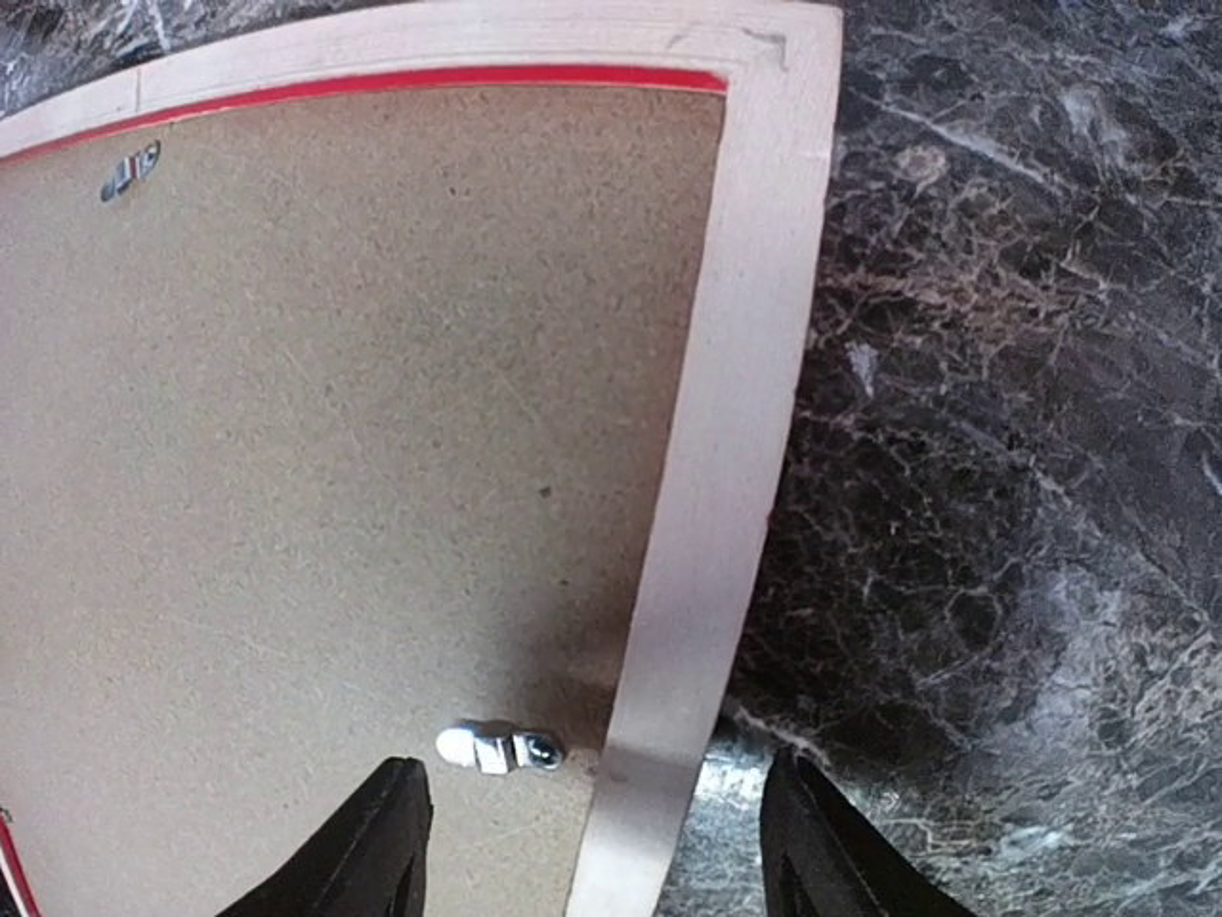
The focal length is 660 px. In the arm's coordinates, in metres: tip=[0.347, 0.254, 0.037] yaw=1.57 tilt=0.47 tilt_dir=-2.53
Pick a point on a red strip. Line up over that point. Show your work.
Red strip: pixel (541, 75)
Spot straight below the gripper: (608, 769)
Error right in the picture ≈ -0.011 m
Error up in the picture ≈ 0.117 m
Picture right, in the arm's axes = (cos(yaw), sin(yaw)) = (cos(1.57), sin(1.57)) = (0.001, 1.000)
Picture up, in the arm's axes = (-sin(yaw), cos(yaw)) = (-1.000, 0.001)
Move = error right × picture right + error up × picture up = -0.011 × (0.001, 1.000) + 0.117 × (-1.000, 0.001) = (-0.117, -0.011) m
New position = tip + move = (0.347, 0.254) + (-0.117, -0.011) = (0.230, 0.243) m
Distance to move = √((-0.117)² + (-0.011)²) = 0.118 m
Lined up already (within 0.02 m)? 0.118 ≥ 0.02, so no
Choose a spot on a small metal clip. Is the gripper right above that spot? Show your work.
Small metal clip: pixel (493, 746)
Spot straight below the gripper: (608, 769)
Error right in the picture ≈ -0.023 m
Error up in the picture ≈ -0.002 m
Picture right, in the arm's axes = (cos(yaw), sin(yaw)) = (cos(1.57), sin(1.57)) = (0.001, 1.000)
Picture up, in the arm's axes = (-sin(yaw), cos(yaw)) = (-1.000, 0.001)
Move = error right × picture right + error up × picture up = -0.023 × (0.001, 1.000) + (-0.002) × (-1.000, 0.001) = (0.002, -0.023) m
New position = tip + move = (0.347, 0.254) + (0.002, -0.023) = (0.349, 0.231) m
Distance to move = √(0.002² + (-0.023)²) = 0.023 m
Lined up (within 0.02 m)? 0.023 ≥ 0.02, so no
